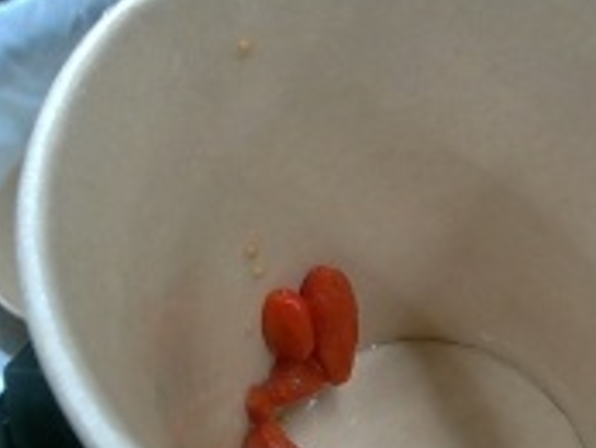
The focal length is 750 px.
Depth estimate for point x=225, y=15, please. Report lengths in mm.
94

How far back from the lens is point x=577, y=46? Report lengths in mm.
105

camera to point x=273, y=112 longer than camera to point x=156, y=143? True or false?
true

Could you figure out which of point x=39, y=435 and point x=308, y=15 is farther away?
point x=308, y=15

